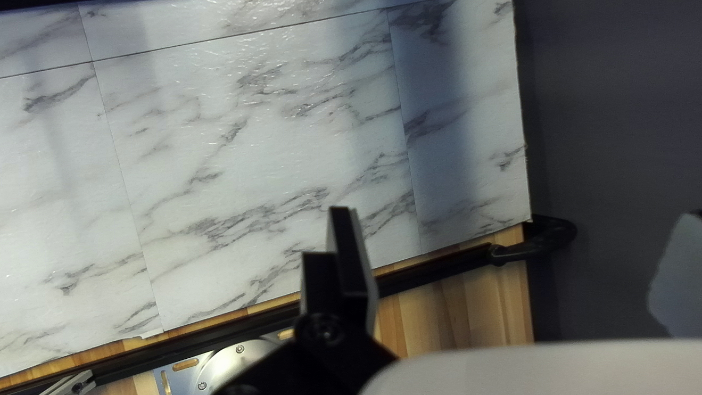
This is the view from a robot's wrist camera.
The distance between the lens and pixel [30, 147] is 0.48m.
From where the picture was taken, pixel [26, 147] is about 0.48m away.
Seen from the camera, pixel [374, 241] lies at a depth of 0.64m.
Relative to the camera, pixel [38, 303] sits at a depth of 0.50m.
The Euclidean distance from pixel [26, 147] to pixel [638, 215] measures 0.62m.
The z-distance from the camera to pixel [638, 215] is 0.64m.
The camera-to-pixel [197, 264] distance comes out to 0.56m.
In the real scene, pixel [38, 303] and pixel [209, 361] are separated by 0.18m, point to point.
